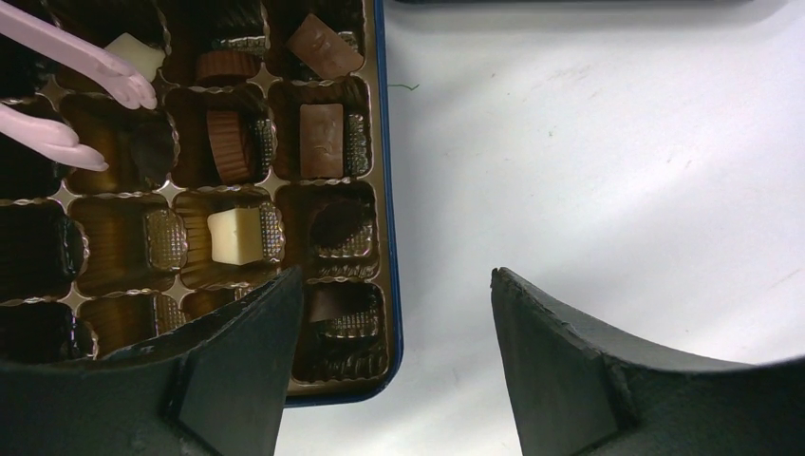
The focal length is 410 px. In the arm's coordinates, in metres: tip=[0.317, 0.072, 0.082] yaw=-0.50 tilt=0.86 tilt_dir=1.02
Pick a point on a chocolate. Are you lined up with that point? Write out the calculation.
Chocolate: at (317, 45)
Spot straight below the gripper: (393, 269)
Gap right in the image ≈ -0.033 m
Gap up in the image ≈ 0.100 m
Image right, in the arm's axes = (cos(yaw), sin(yaw)) = (cos(-0.50), sin(-0.50)) = (0.878, -0.479)
Image up, in the arm's axes = (-sin(yaw), cos(yaw)) = (0.479, 0.878)
Move = gap right * image right + gap up * image up = -0.033 * (0.878, -0.479) + 0.100 * (0.479, 0.878) = (0.019, 0.104) m
Goal = tip + move = (0.317, 0.072) + (0.019, 0.104) = (0.336, 0.176) m
Distance to move = sqrt(0.019^2 + 0.104^2) = 0.106 m
Lined up (within 0.02 m)? 0.106 >= 0.02, so no
